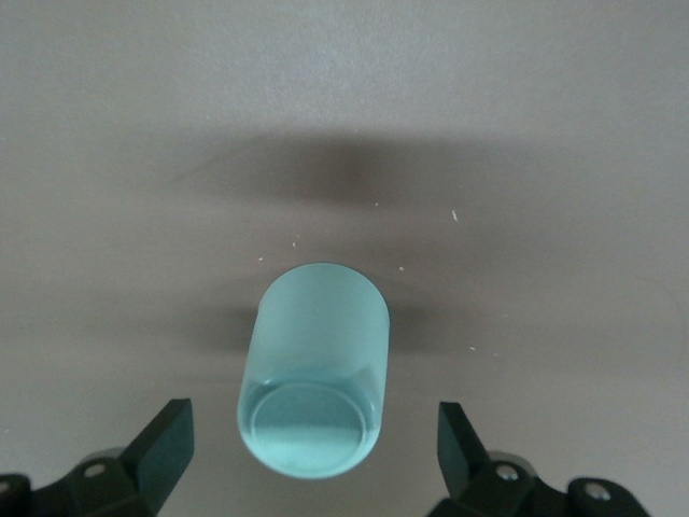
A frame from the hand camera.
[request] what depth is the cup seen at (314, 366) at
[millimeters]
[reply] 153
[request] How far apart sideways are the gripper tips and the cup seen at (314, 366), and in what direction (millimeters)? Count right as positive.
[reply] -1
